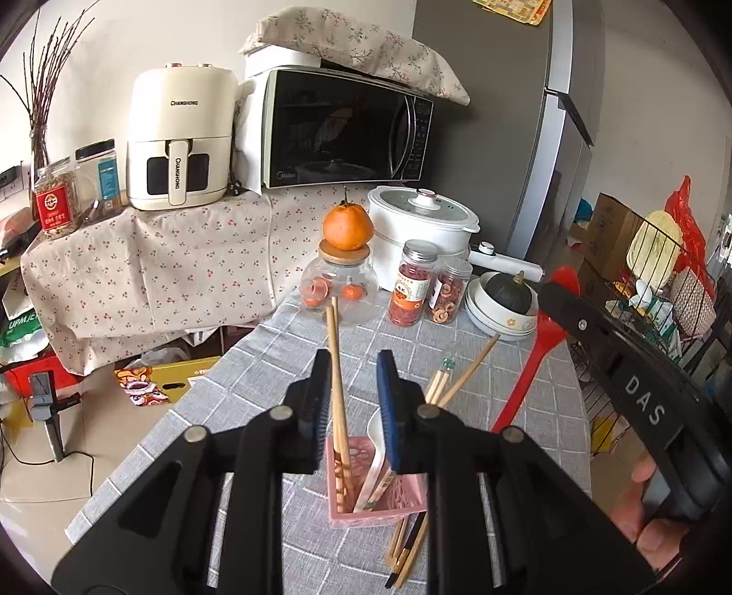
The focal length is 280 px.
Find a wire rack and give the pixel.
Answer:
(663, 293)

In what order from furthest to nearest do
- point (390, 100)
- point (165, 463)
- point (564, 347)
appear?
1. point (390, 100)
2. point (564, 347)
3. point (165, 463)

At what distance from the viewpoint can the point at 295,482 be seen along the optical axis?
0.249 metres

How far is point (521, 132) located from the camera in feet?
1.953

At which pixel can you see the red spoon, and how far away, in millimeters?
(535, 352), 130 millimeters

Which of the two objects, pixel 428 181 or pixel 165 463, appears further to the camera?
pixel 428 181

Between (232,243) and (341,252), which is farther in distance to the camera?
(232,243)

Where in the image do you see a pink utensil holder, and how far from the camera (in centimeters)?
(367,496), 20.6 centimeters

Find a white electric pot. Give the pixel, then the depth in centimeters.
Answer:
[422, 220], 46.3 centimeters

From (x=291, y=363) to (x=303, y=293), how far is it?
5.53 inches

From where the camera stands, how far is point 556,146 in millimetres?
530

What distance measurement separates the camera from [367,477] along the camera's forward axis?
0.208 metres

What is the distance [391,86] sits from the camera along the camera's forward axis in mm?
522

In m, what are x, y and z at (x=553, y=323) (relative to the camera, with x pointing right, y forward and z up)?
(0.108, 0.124, -0.019)

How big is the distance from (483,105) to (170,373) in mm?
1076

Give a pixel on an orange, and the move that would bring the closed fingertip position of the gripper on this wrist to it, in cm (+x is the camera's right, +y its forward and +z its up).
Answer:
(346,229), offset (-1.0, 27.4, 12.0)

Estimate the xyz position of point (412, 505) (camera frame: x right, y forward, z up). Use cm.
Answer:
(4.9, 17.7, -17.8)

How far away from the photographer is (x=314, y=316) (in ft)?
1.596

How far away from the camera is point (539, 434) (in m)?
0.316

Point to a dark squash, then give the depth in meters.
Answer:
[508,295], 0.456 meters

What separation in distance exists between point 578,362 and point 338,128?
0.813m

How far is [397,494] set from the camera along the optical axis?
0.216 metres

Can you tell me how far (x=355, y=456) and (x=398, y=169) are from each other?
662 millimetres
